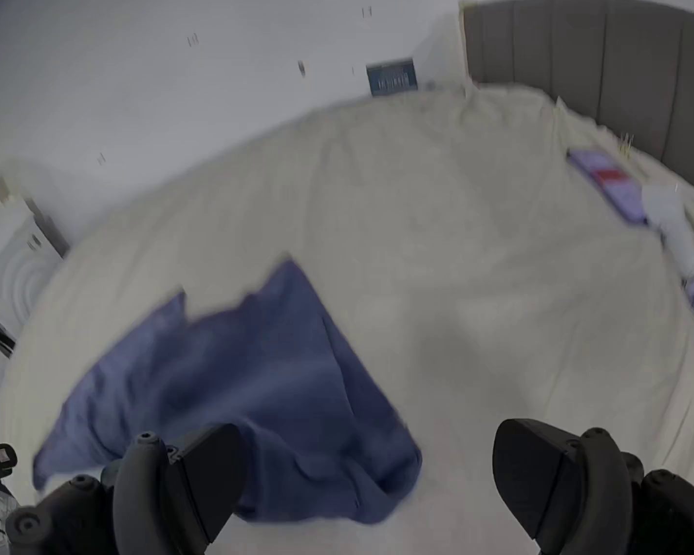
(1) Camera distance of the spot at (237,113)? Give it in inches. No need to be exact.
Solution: 35 inches
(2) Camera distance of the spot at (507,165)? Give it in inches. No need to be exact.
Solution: 13 inches
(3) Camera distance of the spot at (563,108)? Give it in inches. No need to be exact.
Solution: 15 inches
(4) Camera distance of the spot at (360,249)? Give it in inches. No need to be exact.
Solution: 12 inches
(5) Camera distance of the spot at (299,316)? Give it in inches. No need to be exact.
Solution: 10 inches
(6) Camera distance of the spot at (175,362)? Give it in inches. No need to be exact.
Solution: 10 inches
